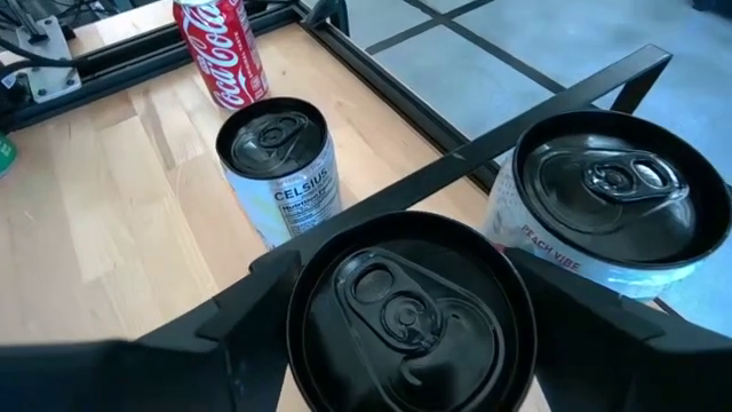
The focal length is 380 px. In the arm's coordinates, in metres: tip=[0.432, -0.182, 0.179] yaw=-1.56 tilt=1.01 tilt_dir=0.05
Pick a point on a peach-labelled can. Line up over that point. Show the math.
Peach-labelled can: pixel (601, 206)
Spot straight below the gripper: (402, 271)
Gap right in the image ≈ 0.052 m
Gap up in the image ≈ 0.008 m
Image right, in the arm's axes = (cos(yaw), sin(yaw)) = (cos(-1.56), sin(-1.56)) = (0.011, -1.000)
Image up, in the arm's axes = (-sin(yaw), cos(yaw)) = (1.000, 0.011)
Move = gap right · image right + gap up · image up = 0.052 · (0.011, -1.000) + 0.008 · (1.000, 0.011) = (0.009, -0.052) m
Goal = tip + move = (0.432, -0.182) + (0.009, -0.052) = (0.441, -0.234) m
Distance to move = √(0.009² + (-0.052)²) = 0.053 m
Lined up before moving (within 0.02 m)? 0.053 ≥ 0.02, so no
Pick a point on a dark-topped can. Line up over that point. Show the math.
Dark-topped can: pixel (407, 315)
Spot straight below the gripper: (402, 271)
Gap right in the image ≈ 0.000 m
Gap up in the image ≈ -0.020 m
Image right, in the arm's axes = (cos(yaw), sin(yaw)) = (cos(-1.56), sin(-1.56)) = (0.011, -1.000)
Image up, in the arm's axes = (-sin(yaw), cos(yaw)) = (1.000, 0.011)
Move = gap right · image right + gap up · image up = 0.000 · (0.011, -1.000) + (-0.020) · (1.000, 0.011) = (-0.020, 0.000) m
Goal = tip + move = (0.432, -0.182) + (-0.020, 0.000) = (0.412, -0.182) m
Distance to move = √((-0.020)² + 0.000²) = 0.02000 m
Lined up before moving (within 0.02 m)? 0.02000 ≥ 0.02, so no
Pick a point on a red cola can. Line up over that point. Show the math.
Red cola can: pixel (221, 46)
Spot straight below the gripper: (402, 271)
Gap right in the image ≈ -0.158 m
Gap up in the image ≈ 0.288 m
Image right, in the arm's axes = (cos(yaw), sin(yaw)) = (cos(-1.56), sin(-1.56)) = (0.011, -1.000)
Image up, in the arm's axes = (-sin(yaw), cos(yaw)) = (1.000, 0.011)
Move = gap right · image right + gap up · image up = -0.158 · (0.011, -1.000) + 0.288 · (1.000, 0.011) = (0.286, 0.161) m
Goal = tip + move = (0.432, -0.182) + (0.286, 0.161) = (0.718, -0.021) m
Distance to move = √(0.286² + 0.161²) = 0.328 m
Lined up before moving (within 0.02 m)? 0.328 ≥ 0.02, so no
